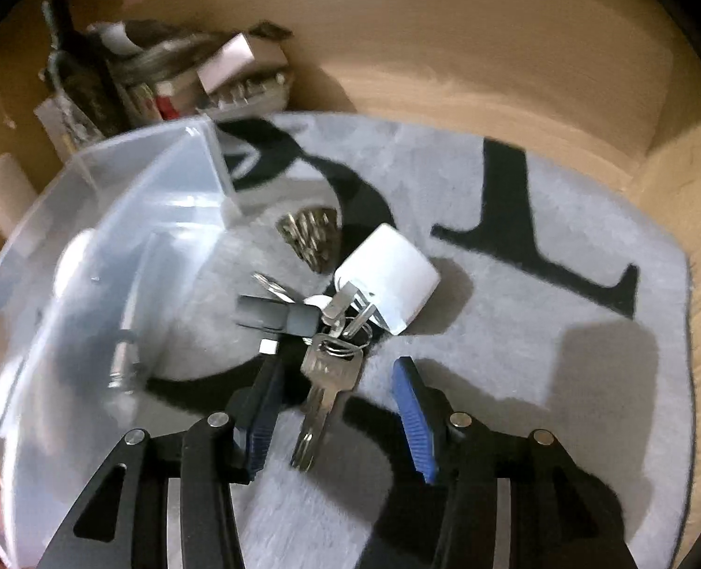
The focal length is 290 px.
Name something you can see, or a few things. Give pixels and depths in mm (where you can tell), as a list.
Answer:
- ring (346,348)
- white square charger plug (389,277): 114 mm
- dark grey fob (278,312): 132 mm

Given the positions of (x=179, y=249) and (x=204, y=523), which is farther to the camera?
(x=179, y=249)

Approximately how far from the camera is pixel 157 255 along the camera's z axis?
153 mm

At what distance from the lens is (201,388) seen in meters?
0.12

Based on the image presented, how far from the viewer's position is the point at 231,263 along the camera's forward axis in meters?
0.16

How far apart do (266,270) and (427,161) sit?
0.486 feet

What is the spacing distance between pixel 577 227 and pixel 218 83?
35.4 centimetres

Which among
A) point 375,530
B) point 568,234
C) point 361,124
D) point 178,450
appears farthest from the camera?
point 361,124

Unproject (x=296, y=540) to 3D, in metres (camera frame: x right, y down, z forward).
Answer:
(-0.020, 0.103, 0.081)

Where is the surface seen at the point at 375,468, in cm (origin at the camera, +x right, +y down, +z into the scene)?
(1.1, 7.4, 9.9)

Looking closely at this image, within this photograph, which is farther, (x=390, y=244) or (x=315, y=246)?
(x=315, y=246)

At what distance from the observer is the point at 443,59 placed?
21.4 centimetres

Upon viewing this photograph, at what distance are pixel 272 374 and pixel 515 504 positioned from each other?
90 mm

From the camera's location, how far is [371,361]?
126 mm

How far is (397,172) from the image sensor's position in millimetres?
200

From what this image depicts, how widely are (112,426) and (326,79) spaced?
0.37 metres

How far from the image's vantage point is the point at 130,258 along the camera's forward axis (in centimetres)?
13.4

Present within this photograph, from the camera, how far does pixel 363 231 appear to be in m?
0.17
